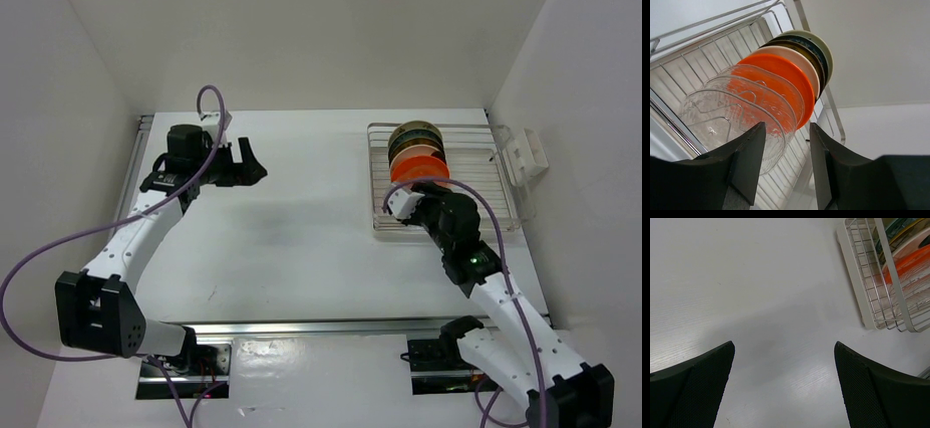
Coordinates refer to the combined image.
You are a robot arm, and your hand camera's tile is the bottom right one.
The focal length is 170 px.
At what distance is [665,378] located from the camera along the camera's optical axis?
71 mm

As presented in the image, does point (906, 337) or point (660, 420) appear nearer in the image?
point (660, 420)

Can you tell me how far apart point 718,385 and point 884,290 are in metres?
0.49

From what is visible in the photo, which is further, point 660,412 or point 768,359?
point 768,359

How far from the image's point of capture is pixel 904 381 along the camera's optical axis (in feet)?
0.21

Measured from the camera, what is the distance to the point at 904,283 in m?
0.39

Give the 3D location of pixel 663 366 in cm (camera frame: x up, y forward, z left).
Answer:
(-6.9, 27.9, 20.8)

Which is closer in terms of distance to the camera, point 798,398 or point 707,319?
point 707,319

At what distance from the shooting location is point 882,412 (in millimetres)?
70

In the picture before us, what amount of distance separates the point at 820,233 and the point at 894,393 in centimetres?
45.8

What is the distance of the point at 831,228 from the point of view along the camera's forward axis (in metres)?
0.46

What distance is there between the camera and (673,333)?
0.949ft

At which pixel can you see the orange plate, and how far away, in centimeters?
(908, 261), 36.7 centimeters

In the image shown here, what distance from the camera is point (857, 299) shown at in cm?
46.6

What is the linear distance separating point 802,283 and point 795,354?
0.537 ft

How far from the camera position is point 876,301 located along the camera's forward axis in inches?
17.71

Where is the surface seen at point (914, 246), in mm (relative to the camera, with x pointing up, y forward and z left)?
(169, 369, -271)

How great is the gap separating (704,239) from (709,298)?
0.378 feet
